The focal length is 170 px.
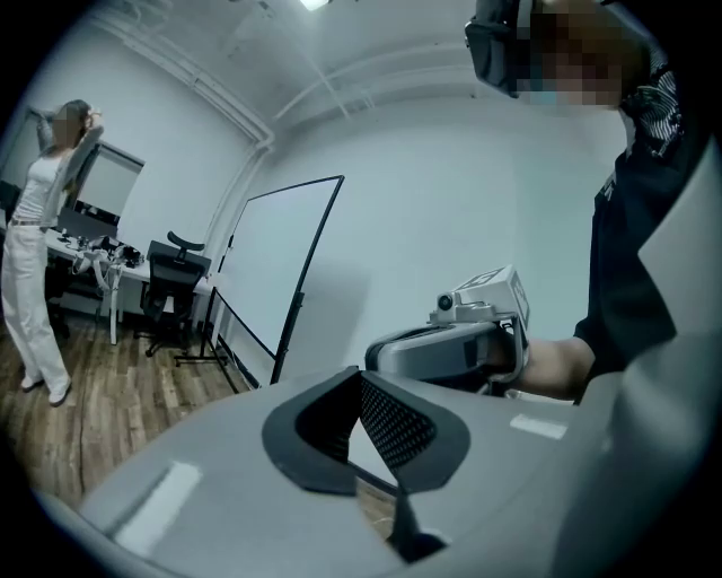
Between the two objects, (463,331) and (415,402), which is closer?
(415,402)

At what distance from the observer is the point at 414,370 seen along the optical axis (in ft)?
0.34

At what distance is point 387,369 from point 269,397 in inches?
2.80

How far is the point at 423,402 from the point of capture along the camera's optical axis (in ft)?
0.21

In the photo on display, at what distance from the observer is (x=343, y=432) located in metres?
0.09

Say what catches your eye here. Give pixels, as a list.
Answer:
- whiteboard (275, 266)

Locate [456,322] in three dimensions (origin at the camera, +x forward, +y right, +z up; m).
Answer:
(0.168, 0.103, -0.037)

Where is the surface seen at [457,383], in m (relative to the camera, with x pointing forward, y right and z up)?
(0.123, 0.083, -0.082)

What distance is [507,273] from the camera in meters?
0.14

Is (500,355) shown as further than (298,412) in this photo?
Yes

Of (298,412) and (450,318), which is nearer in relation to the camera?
(298,412)

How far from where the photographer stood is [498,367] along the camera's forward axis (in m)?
0.13

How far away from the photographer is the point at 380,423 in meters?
0.08

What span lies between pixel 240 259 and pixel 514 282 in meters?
1.21

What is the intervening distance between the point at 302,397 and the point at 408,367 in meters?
0.07

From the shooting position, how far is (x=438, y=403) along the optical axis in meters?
0.06

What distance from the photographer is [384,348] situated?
10.9cm

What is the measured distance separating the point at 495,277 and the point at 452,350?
0.11 meters
